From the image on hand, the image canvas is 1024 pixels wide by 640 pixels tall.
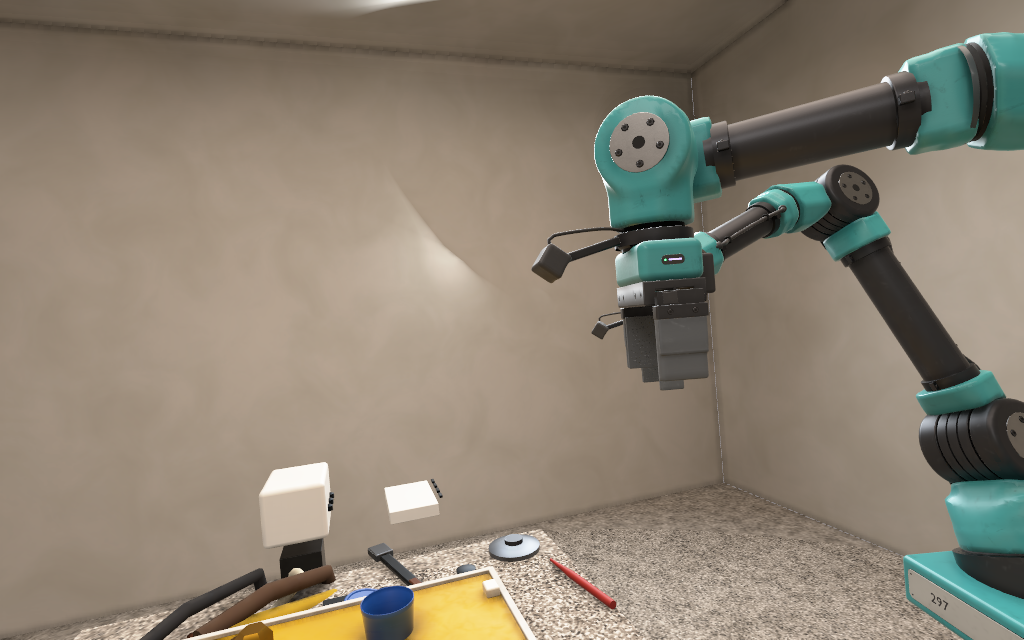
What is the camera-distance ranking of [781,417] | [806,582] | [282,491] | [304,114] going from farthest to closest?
[781,417], [304,114], [806,582], [282,491]

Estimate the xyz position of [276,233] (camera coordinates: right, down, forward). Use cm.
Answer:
(-125.6, -46.1, 271.5)

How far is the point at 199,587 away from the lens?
101.51 inches

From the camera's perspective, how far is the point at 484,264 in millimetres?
3058

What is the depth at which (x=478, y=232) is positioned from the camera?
3.05 m

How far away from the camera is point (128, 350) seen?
250.4cm

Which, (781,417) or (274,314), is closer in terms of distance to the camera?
(274,314)

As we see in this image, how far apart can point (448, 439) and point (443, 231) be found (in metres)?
1.22

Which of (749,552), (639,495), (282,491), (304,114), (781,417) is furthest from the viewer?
(639,495)

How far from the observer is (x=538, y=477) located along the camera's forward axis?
3.14m

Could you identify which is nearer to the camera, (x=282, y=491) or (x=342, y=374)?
(x=282, y=491)

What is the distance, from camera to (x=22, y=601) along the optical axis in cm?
236.2

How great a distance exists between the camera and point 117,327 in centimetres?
249.2

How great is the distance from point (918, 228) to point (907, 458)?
1043 millimetres

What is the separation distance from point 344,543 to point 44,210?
220.6 cm

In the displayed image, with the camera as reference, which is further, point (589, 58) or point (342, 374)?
point (589, 58)

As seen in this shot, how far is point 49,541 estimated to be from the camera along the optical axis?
2.40m

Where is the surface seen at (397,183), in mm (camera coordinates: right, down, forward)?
(-655, -780, 2911)

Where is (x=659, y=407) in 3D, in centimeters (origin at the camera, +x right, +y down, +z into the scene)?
(98.6, 58.5, 340.5)

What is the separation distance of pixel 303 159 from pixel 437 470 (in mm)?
1888

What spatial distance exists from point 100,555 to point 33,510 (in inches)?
14.17

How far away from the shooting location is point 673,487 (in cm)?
342.7

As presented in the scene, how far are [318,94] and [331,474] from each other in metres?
2.08
